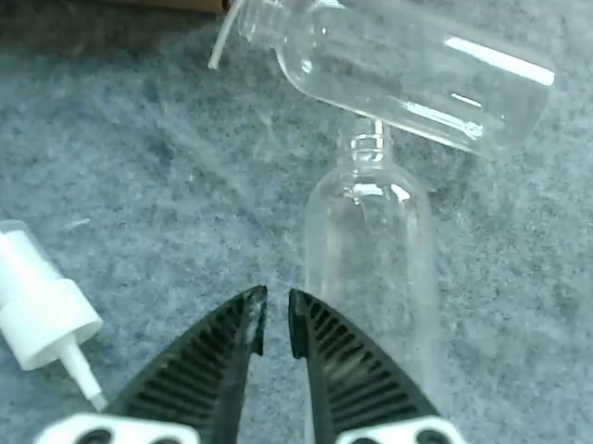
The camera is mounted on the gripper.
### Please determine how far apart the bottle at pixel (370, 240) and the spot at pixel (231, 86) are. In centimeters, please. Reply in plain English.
In the real scene, the bottle at pixel (370, 240) and the spot at pixel (231, 86) are separated by 8 centimetres, point to point.

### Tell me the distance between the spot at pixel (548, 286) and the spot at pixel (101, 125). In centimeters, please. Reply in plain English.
The spot at pixel (548, 286) and the spot at pixel (101, 125) are 19 centimetres apart.

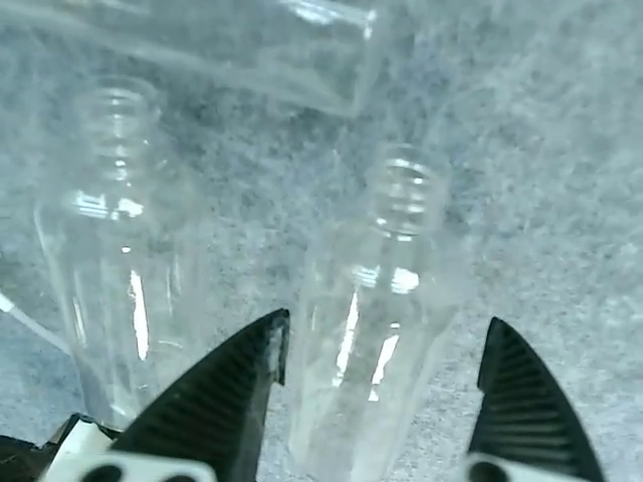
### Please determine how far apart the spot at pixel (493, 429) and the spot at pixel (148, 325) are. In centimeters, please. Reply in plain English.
In the real scene, the spot at pixel (493, 429) and the spot at pixel (148, 325) are separated by 15 centimetres, point to point.

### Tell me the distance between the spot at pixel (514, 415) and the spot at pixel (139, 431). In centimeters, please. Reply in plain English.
The spot at pixel (514, 415) and the spot at pixel (139, 431) are 7 centimetres apart.

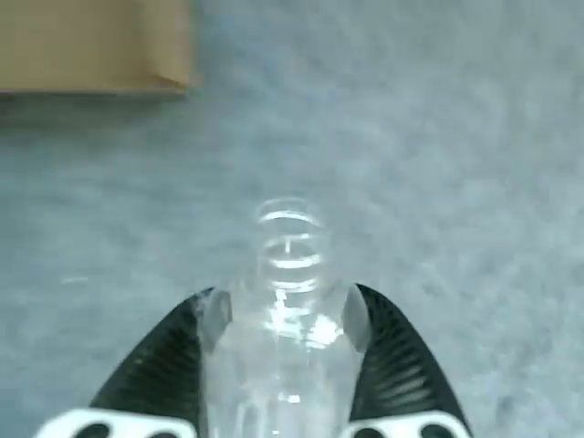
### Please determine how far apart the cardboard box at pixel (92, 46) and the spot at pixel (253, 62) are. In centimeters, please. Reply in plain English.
In the real scene, the cardboard box at pixel (92, 46) and the spot at pixel (253, 62) are separated by 7 centimetres, point to point.

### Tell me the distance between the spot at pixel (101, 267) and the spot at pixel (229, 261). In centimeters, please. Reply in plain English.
The spot at pixel (101, 267) and the spot at pixel (229, 261) are 6 centimetres apart.

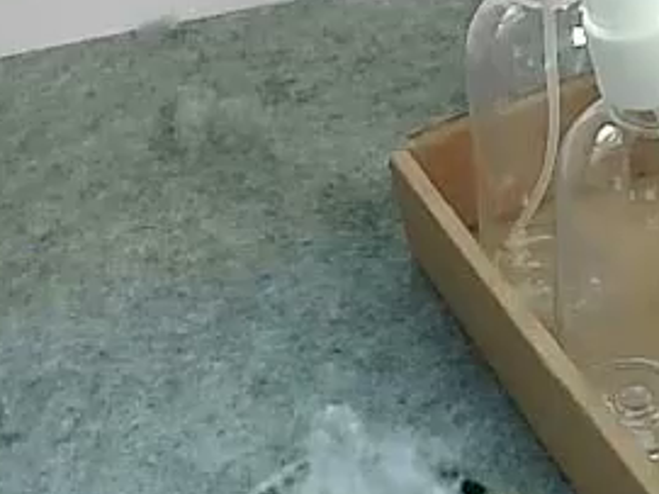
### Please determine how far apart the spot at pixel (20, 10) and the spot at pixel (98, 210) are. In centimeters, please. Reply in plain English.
In the real scene, the spot at pixel (20, 10) and the spot at pixel (98, 210) are separated by 12 centimetres, point to point.

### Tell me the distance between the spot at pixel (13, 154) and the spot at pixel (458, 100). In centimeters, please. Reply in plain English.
The spot at pixel (13, 154) and the spot at pixel (458, 100) are 16 centimetres apart.

